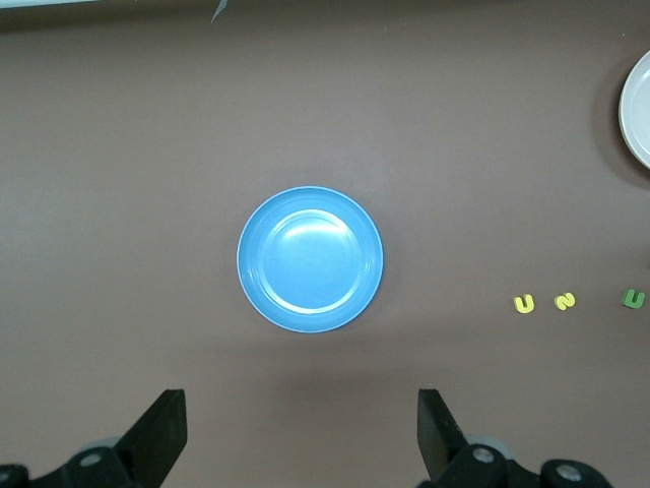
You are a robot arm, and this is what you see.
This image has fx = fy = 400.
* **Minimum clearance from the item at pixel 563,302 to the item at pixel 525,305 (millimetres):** 30 millimeters
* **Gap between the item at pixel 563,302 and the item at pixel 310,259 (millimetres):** 244 millimeters
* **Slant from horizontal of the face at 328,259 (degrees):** 1°
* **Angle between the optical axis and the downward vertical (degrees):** 3°
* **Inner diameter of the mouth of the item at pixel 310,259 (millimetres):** 185 millimeters
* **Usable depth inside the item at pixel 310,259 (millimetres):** 13 millimeters
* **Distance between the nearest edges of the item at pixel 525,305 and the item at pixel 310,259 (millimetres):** 190 millimeters
